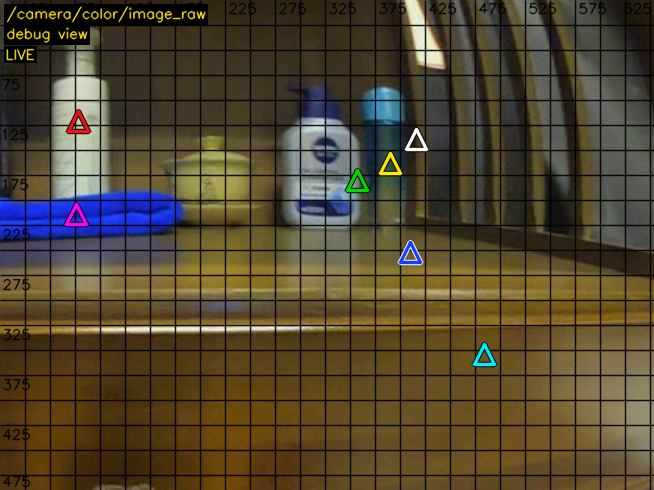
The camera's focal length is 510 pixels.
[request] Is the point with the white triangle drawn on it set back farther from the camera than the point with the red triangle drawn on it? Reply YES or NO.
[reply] YES.
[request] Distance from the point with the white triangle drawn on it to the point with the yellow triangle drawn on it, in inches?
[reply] About 3.6 in.
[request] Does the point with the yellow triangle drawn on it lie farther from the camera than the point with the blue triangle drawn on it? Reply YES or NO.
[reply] YES.
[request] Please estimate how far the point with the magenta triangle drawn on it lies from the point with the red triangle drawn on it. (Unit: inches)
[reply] About 3.9 in.
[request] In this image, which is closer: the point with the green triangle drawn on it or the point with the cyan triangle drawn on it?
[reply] The point with the cyan triangle drawn on it.
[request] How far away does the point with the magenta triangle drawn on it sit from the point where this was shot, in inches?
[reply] About 11.1 in.
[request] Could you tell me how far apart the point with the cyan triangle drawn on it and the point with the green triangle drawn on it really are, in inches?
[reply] About 11.4 in.
